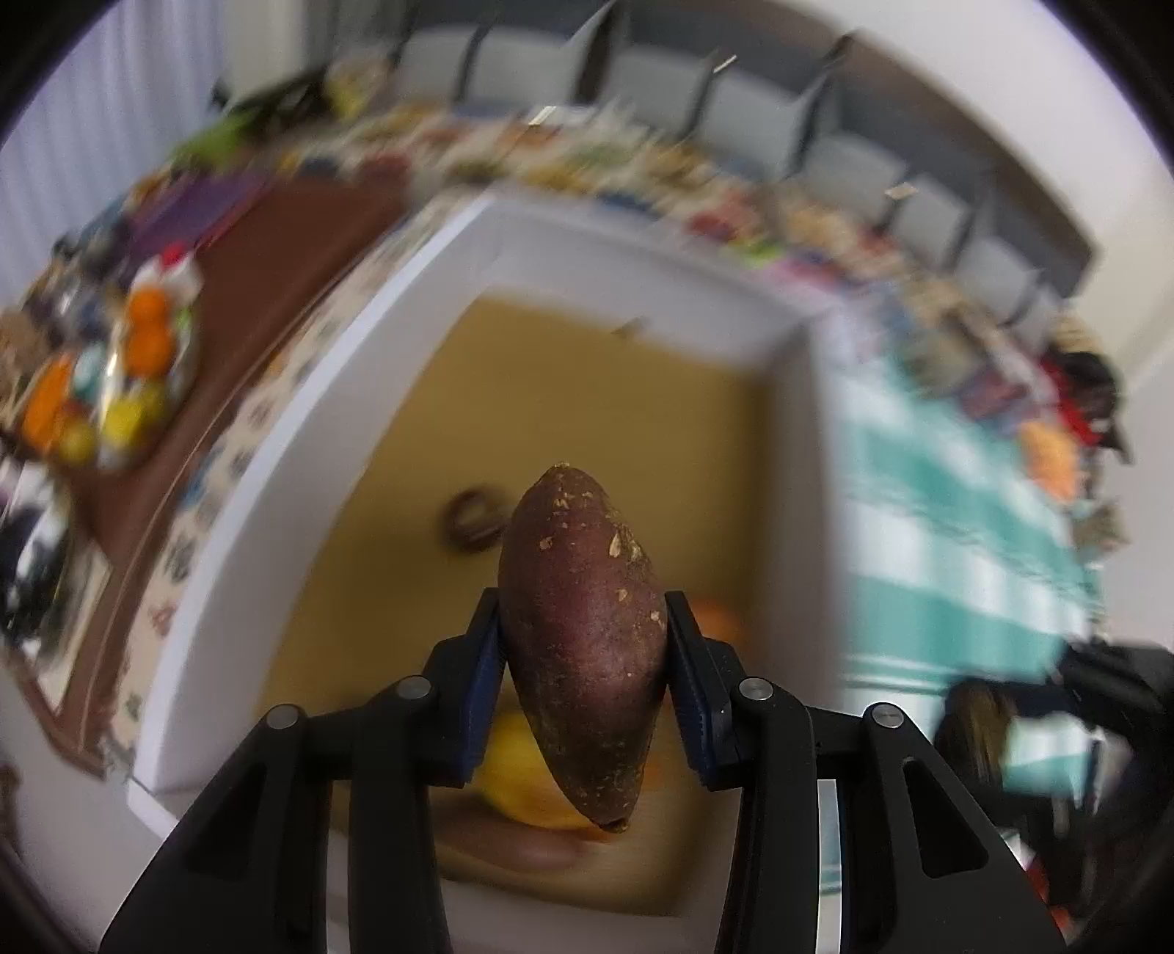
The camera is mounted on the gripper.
The width of the long reddish-brown sweet potato at (585, 617) is 35 mm.
In this photo, of the long reddish-brown sweet potato at (585, 617) and the green checked cloth, the more distant one is the green checked cloth.
